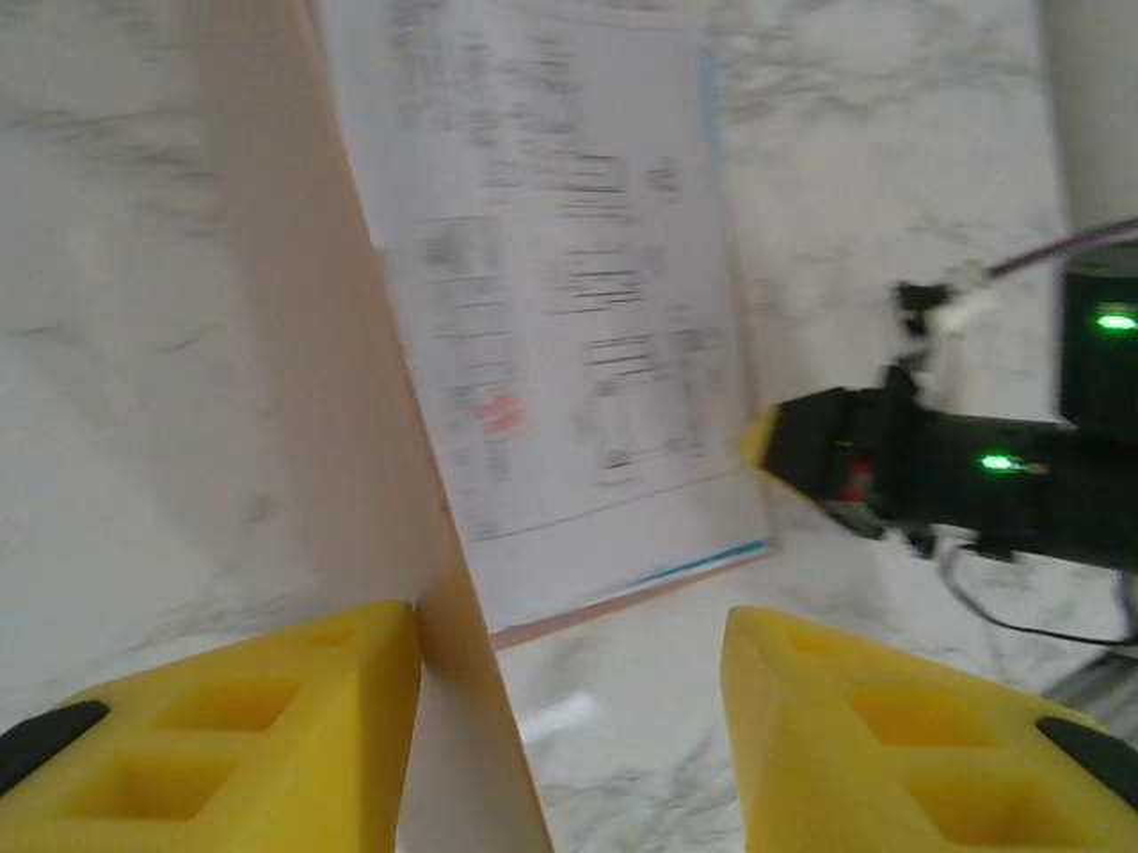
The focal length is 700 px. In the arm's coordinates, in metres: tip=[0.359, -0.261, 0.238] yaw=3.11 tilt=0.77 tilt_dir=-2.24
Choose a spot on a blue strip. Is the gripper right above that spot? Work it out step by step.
Blue strip: at (685, 567)
Spot straight below the gripper: (309, 526)
Offset right in the picture ~ 0.195 m
Offset up in the picture ~ -0.027 m
Picture right, in the arm's axes = (cos(yaw), sin(yaw)) = (cos(3.11), sin(3.11)) = (-1.000, 0.032)
Picture up, in the arm's axes = (-sin(yaw), cos(yaw)) = (-0.032, -1.000)
Move = offset right * picture right + offset up * picture up = 0.195 * (-1.000, 0.032) + (-0.027) * (-0.032, -1.000) = (-0.194, 0.033) m
New position = tip + move = (0.359, -0.261) + (-0.194, 0.033) = (0.165, -0.228) m
Length of the move = sqrt((-0.194)**2 + 0.033**2) = 0.197 m
Lined up (within 0.02 m)? 0.197 >= 0.02, so no
